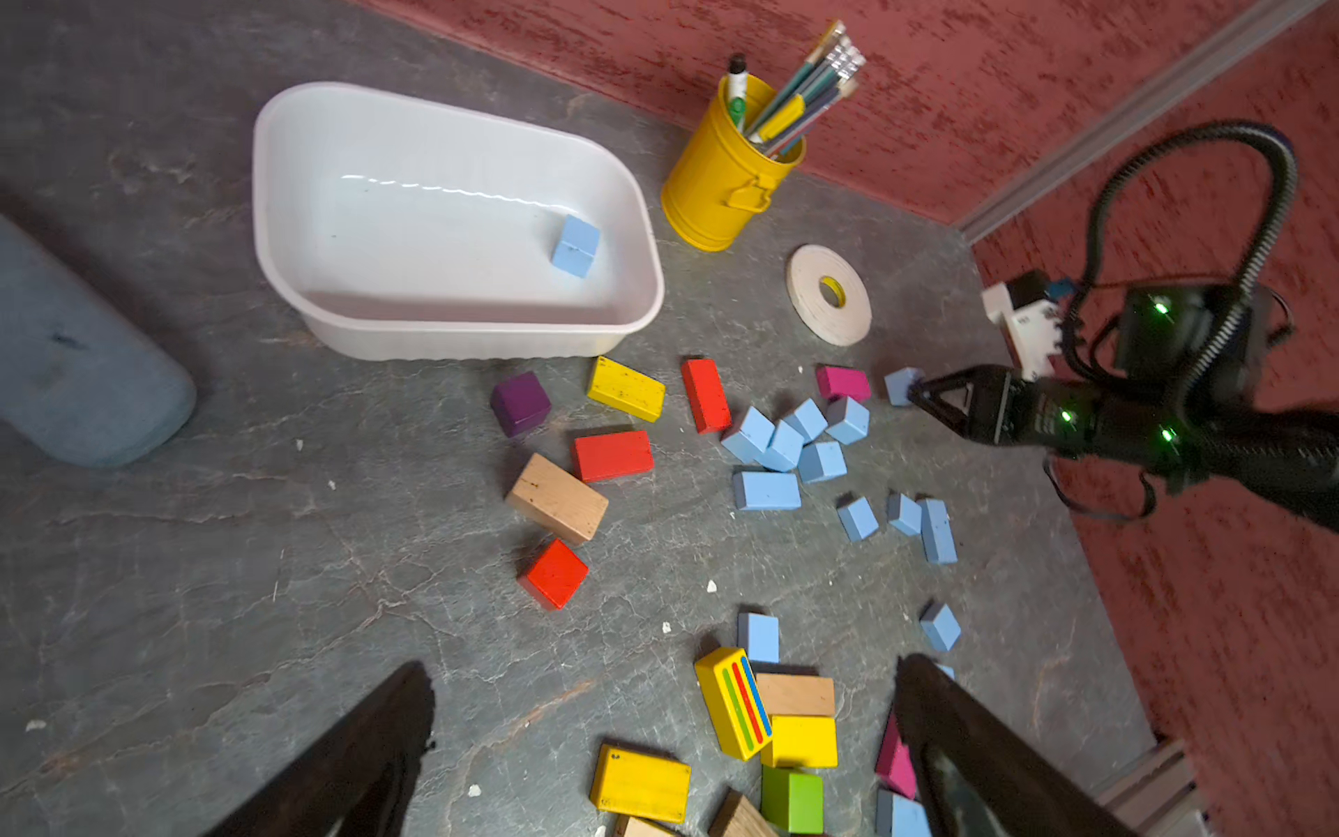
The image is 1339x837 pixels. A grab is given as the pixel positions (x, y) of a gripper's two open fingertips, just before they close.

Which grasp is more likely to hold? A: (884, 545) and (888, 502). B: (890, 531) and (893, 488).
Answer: B

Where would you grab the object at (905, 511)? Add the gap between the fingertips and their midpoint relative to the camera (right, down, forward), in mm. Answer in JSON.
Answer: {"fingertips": [[888, 478], [915, 552]], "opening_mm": 74, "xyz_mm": [247, 97, 488]}

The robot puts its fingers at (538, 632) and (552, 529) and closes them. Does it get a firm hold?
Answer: No

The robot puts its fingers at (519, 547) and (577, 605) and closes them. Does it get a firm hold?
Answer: Yes

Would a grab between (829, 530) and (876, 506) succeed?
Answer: Yes

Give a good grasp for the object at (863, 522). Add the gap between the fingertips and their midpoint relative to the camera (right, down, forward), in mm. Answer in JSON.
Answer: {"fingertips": [[852, 547], [857, 495]], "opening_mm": 52, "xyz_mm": [185, 96, 456]}

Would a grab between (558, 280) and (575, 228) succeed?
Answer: Yes

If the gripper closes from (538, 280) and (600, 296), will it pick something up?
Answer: No

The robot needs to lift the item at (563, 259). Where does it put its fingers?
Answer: [[563, 218], [569, 293]]

